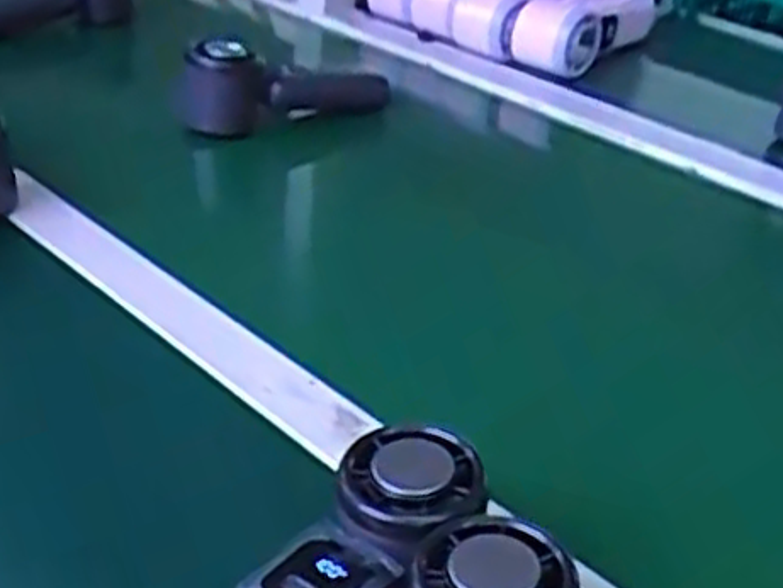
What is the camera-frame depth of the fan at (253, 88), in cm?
83.6
